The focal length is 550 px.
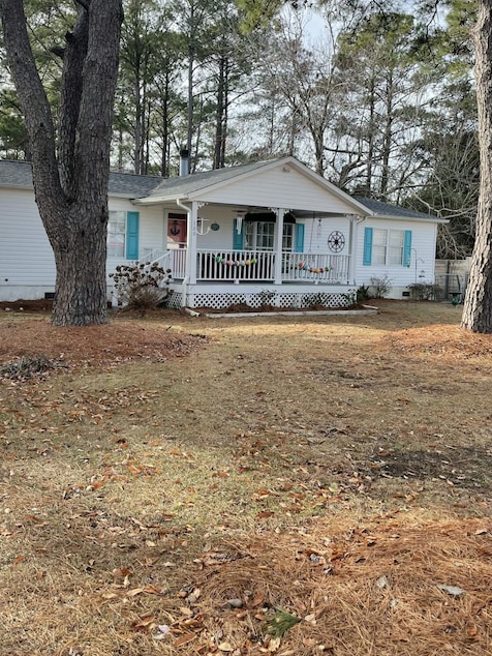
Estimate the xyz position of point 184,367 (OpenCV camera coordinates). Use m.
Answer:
(-0.81, 0.52, 7.28)

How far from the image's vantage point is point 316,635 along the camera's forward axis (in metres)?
2.07

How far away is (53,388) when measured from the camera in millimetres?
6042

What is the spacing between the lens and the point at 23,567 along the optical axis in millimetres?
2604

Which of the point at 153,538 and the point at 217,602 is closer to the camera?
the point at 217,602

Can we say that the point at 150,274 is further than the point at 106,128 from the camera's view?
Yes

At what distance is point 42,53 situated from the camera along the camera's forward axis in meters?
23.7

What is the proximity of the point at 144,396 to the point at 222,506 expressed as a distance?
264cm

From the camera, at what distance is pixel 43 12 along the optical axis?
75.3 ft

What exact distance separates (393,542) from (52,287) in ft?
44.7

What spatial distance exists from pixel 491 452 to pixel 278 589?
108 inches

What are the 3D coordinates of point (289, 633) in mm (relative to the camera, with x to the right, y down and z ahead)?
(163, 1130, 2117)

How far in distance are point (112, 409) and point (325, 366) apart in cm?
335

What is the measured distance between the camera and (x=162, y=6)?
2566 cm

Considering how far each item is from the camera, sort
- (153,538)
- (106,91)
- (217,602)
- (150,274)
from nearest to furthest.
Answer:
(217,602), (153,538), (106,91), (150,274)

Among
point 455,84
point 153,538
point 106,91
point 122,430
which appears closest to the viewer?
point 153,538

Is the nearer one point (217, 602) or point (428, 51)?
point (217, 602)

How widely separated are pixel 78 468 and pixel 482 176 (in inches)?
338

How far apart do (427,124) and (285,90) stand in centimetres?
645

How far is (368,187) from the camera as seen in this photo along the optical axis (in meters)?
25.6

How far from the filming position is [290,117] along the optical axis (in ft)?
78.8

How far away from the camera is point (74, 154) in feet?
27.6

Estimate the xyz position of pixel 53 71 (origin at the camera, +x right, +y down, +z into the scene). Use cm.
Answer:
(-938, -1244, 2570)
